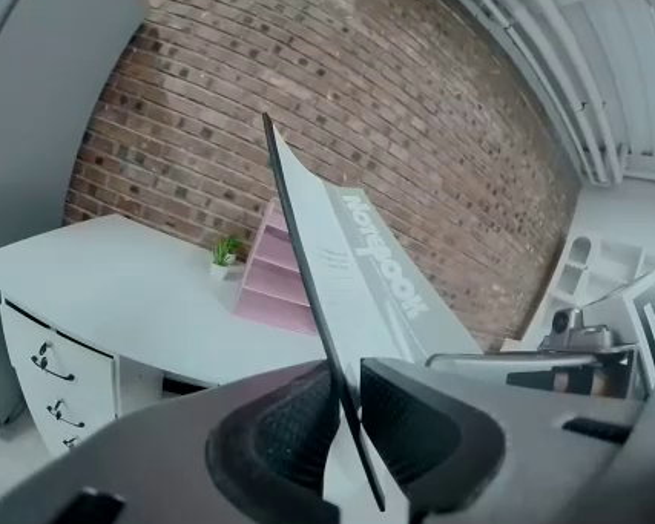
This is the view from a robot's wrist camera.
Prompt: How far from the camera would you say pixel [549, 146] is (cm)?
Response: Close to 122.3cm.

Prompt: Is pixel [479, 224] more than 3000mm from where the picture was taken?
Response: no

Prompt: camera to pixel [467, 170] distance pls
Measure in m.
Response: Roughly 1.056m.

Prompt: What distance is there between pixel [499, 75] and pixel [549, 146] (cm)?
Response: ~80.6cm

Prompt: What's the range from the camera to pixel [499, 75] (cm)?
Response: Looks like 92.4cm.

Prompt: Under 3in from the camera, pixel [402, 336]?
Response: no

